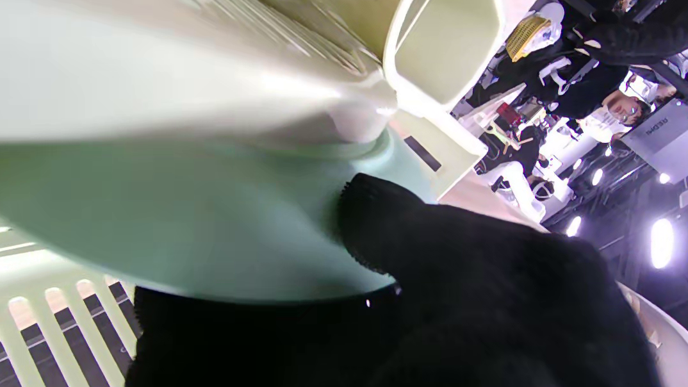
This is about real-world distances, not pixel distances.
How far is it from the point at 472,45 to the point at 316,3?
0.337ft

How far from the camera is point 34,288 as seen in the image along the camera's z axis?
0.251 metres

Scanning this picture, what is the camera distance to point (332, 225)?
0.110 meters

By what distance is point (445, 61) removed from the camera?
233mm

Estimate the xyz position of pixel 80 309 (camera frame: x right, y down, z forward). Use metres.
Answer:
(-0.208, 0.092, 0.271)

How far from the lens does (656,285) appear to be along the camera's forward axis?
302.8 cm

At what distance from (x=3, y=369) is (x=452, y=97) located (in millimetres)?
344

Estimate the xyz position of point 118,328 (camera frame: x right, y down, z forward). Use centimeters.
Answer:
(-18.7, 11.2, 28.5)

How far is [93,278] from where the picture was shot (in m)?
0.289

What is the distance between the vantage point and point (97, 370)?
0.838ft

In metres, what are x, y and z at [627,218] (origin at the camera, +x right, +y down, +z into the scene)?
(2.823, 0.255, 3.463)

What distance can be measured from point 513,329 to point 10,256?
0.302 m

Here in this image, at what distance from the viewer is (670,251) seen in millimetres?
3098

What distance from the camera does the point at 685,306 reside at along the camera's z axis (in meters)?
2.821

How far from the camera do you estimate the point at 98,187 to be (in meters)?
0.089
